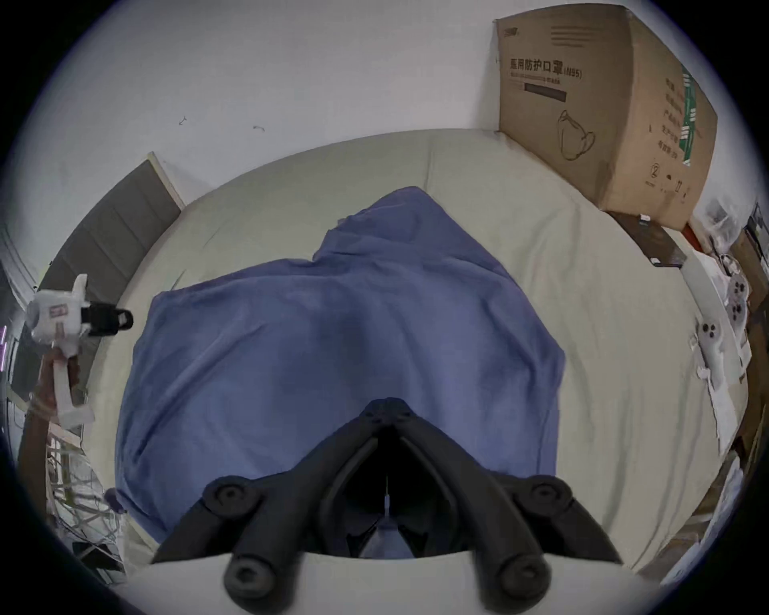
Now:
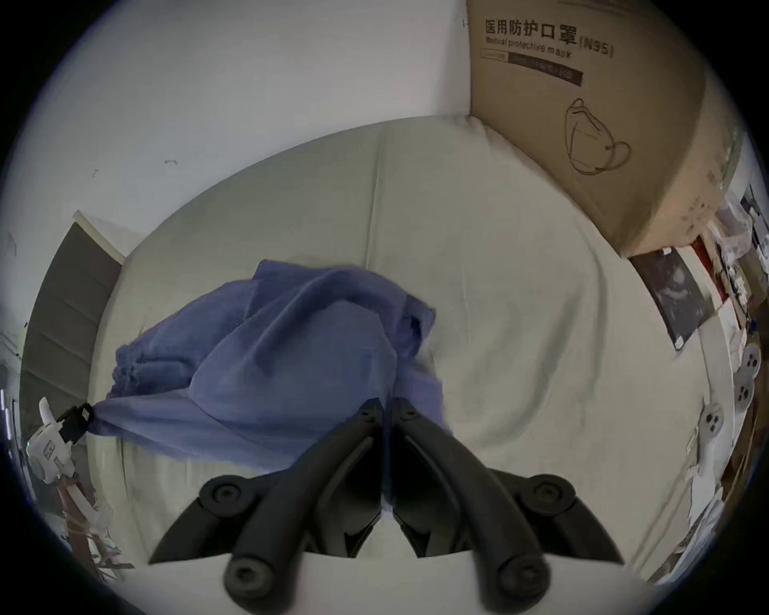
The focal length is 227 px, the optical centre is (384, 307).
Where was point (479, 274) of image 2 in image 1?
[496, 195]
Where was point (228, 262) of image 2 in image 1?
[322, 186]
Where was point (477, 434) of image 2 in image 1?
[502, 251]
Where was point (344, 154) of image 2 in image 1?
[406, 143]
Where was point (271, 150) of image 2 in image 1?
[344, 137]
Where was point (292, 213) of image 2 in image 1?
[374, 166]
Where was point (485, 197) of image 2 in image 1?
[501, 169]
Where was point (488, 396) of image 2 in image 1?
[506, 236]
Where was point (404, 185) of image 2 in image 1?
[450, 160]
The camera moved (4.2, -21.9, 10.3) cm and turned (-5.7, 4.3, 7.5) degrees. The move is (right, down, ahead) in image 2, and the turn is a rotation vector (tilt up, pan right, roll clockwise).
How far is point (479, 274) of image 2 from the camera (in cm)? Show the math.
Match in image 1: (496, 195)
Lens distortion: too large to triangulate
Depth by eye ≈ 22.5 cm
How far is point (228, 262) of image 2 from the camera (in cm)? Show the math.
Match in image 1: (322, 186)
Lens distortion: too large to triangulate
Depth by eye ≈ 30.2 cm
